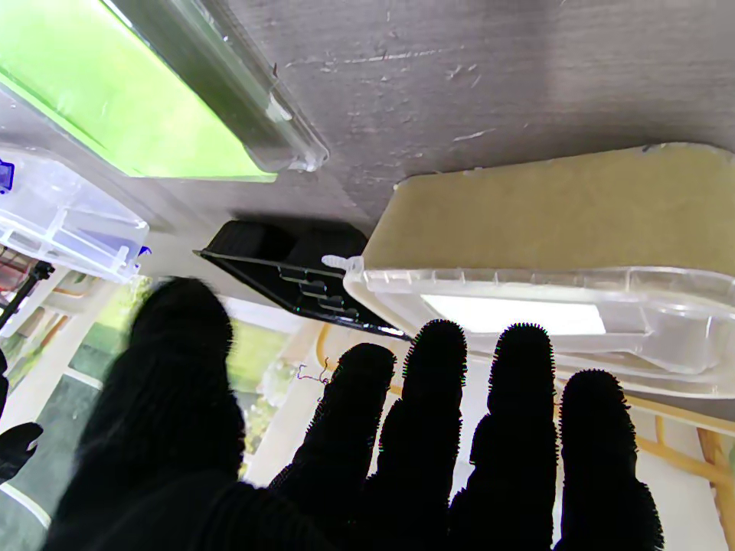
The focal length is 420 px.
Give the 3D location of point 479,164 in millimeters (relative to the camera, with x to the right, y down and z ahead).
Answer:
(49, -48, 181)

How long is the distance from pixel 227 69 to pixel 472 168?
109 mm

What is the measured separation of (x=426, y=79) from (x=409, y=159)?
1.98 inches

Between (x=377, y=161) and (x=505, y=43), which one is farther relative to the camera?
(x=377, y=161)

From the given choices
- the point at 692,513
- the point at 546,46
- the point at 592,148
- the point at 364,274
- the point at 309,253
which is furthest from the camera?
the point at 692,513

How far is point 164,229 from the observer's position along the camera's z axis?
474mm

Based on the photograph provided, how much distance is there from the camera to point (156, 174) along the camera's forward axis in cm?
26.5

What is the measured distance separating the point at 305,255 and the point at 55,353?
0.752 meters

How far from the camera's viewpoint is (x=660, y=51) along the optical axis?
11.0 cm

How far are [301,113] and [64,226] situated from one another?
1.003ft

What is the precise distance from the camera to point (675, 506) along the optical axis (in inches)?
14.08

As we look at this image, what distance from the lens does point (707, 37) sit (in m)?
0.102

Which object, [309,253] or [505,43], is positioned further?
[309,253]

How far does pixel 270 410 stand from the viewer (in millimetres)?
563

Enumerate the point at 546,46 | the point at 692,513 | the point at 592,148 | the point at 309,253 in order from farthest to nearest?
the point at 692,513
the point at 309,253
the point at 592,148
the point at 546,46

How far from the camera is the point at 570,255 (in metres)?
0.137

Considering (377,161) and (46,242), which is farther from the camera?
(46,242)

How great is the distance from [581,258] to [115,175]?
0.379 m

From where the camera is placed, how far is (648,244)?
12.4 cm

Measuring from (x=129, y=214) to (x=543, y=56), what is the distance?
0.438 m

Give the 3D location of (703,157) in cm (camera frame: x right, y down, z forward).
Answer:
(10.8, -3.8, 13.0)

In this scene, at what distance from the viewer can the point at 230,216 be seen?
0.364m

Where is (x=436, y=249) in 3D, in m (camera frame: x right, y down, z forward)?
(0.029, -0.011, 0.172)
